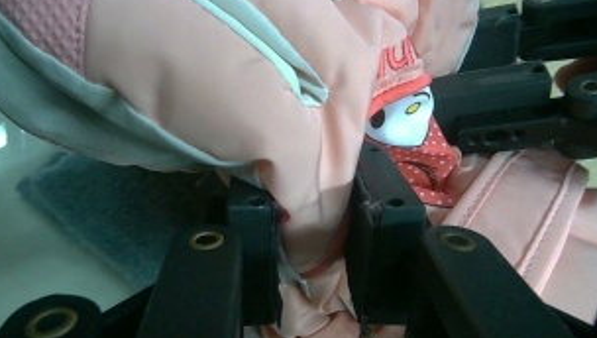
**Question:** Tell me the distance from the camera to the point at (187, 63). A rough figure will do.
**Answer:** Maybe 69 mm.

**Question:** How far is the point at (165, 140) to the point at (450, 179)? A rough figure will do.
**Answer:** I get 68 mm.

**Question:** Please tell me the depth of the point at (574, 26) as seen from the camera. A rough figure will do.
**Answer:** That's 138 mm.

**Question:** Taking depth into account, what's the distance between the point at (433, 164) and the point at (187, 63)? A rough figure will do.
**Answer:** I get 61 mm.

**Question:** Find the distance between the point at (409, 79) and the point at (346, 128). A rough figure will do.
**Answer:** 22 mm

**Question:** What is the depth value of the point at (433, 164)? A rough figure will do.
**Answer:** Maybe 101 mm.

